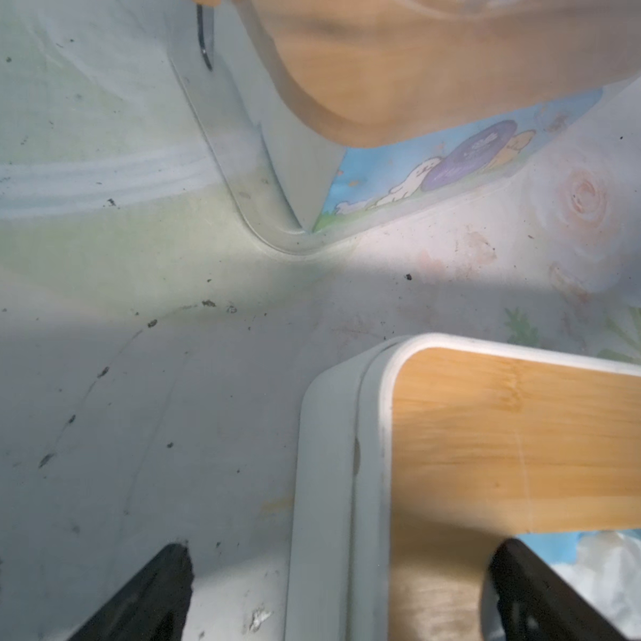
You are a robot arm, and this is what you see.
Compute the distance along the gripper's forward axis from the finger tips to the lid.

about 1.9 inches

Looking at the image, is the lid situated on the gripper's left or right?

right

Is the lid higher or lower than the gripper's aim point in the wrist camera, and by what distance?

4.1 inches up

